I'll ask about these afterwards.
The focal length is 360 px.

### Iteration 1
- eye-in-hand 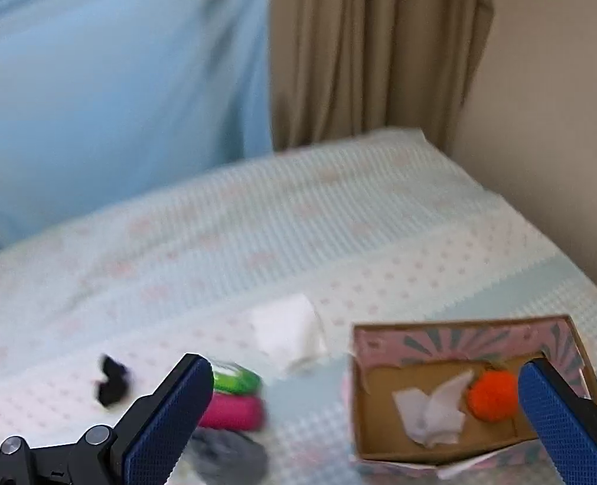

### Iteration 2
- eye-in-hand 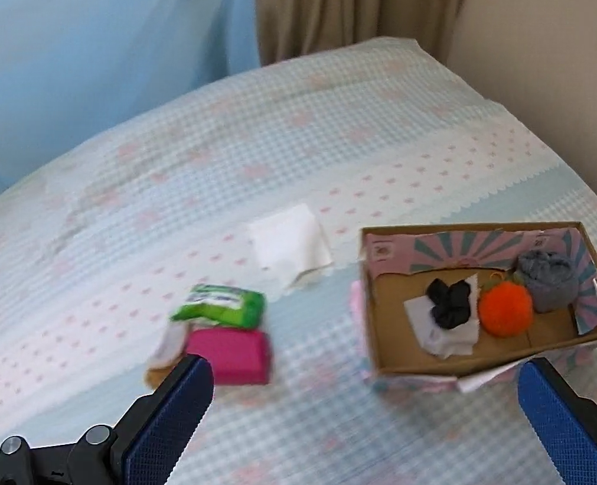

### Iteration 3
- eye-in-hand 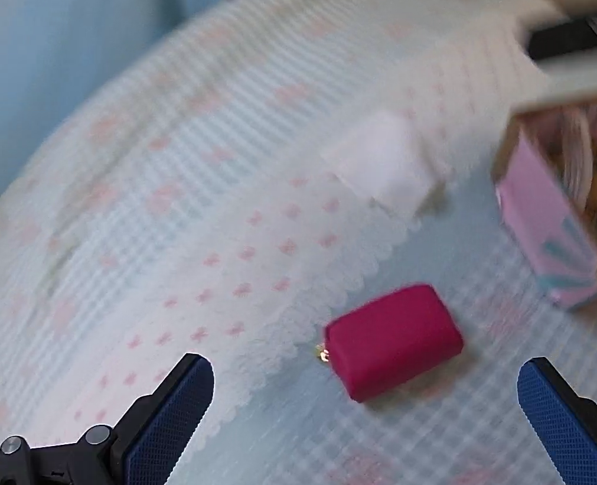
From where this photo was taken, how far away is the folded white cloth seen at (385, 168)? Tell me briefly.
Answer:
Approximately 37 centimetres.
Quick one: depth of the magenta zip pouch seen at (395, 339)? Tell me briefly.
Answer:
Depth: 26 centimetres.
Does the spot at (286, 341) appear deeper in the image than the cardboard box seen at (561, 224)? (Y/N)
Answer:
Y
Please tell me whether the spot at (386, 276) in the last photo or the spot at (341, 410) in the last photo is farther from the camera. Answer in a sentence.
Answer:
The spot at (386, 276) in the last photo is more distant.
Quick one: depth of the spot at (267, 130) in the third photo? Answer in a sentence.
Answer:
The spot at (267, 130) in the third photo sits about 42 centimetres away.
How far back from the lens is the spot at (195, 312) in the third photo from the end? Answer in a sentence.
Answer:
I'd say 60 centimetres.
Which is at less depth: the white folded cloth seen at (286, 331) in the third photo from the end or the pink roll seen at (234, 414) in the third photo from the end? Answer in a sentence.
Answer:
I'd say the pink roll.
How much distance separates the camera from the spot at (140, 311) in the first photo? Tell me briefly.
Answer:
About 61 centimetres.
